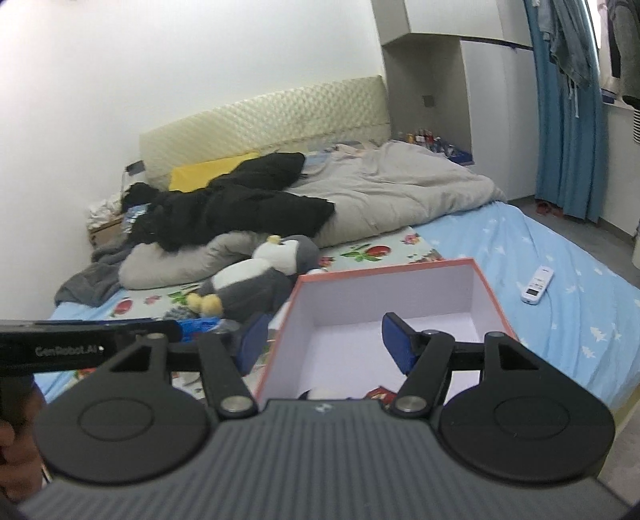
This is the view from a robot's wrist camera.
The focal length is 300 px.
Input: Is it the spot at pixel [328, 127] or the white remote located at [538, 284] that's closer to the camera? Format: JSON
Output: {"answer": "white remote located at [538, 284]"}
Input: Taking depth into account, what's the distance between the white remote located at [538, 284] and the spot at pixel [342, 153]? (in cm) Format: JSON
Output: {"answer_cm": 100.1}
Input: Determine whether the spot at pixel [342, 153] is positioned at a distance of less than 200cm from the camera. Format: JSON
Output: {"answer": true}
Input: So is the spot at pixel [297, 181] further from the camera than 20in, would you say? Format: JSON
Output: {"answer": true}
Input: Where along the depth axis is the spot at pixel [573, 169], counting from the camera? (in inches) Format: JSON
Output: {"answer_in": 59.3}
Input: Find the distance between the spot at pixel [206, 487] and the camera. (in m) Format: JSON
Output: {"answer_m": 0.035}
